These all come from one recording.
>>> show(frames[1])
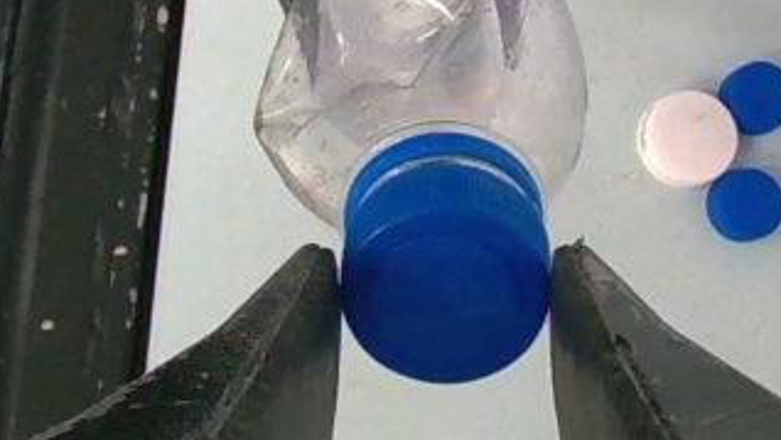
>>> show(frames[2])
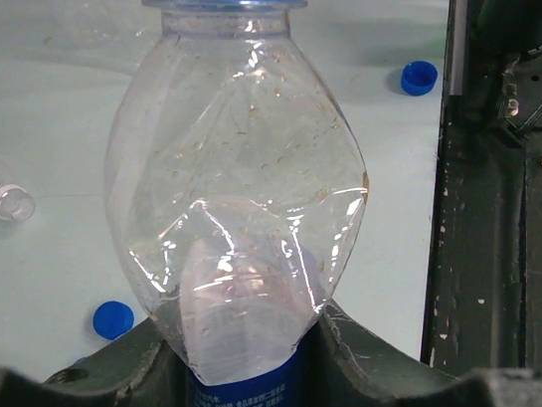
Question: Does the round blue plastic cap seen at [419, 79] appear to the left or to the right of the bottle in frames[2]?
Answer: right

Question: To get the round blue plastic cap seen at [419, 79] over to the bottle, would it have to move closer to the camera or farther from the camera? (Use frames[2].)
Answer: closer

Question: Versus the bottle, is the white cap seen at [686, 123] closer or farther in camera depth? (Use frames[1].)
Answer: farther

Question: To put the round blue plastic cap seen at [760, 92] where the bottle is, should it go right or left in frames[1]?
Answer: left

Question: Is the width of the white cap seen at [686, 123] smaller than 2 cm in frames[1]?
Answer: No.

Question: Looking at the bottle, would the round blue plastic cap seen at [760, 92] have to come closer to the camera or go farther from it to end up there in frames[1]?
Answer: closer

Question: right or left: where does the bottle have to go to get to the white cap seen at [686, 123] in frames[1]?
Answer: right

